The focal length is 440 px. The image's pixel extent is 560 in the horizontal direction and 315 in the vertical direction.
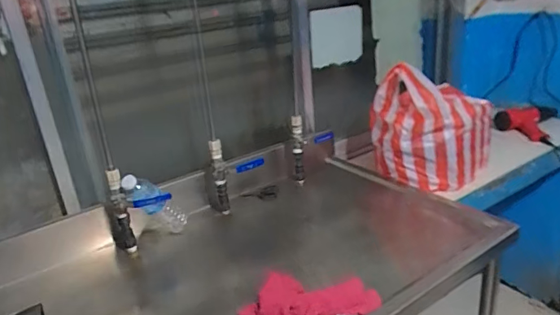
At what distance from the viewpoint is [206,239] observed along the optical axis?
1.166m

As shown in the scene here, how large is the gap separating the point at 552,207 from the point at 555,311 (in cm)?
50.5

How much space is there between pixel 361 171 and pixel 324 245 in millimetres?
353

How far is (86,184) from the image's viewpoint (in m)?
1.079

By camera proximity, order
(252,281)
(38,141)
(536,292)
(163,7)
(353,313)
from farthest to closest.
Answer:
(536,292) → (163,7) → (38,141) → (252,281) → (353,313)

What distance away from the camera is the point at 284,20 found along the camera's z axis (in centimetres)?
152.3

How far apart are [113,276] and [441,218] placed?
85.0cm

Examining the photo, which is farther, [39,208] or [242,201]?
[242,201]

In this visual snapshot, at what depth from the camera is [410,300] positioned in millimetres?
806

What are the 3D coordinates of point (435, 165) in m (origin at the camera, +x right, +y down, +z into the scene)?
(0.428, 0.023, 1.205)

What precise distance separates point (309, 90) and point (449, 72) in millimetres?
835

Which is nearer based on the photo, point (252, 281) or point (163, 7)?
point (252, 281)

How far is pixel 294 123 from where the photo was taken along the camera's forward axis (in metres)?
1.221

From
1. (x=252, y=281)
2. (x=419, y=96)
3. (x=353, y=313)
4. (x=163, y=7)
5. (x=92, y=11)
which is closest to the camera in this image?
(x=353, y=313)

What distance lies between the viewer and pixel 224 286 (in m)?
0.922

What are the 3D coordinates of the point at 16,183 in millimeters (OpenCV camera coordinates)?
(-632, 63, 1048)

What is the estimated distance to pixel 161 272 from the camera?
99.7cm

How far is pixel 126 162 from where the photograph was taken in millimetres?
1359

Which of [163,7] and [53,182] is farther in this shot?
[163,7]

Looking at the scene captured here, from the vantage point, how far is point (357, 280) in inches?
33.62

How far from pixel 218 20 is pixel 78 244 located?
2.967 ft

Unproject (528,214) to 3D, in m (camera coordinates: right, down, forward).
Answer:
(1.063, 0.245, 1.871)

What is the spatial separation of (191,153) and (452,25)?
110.4cm
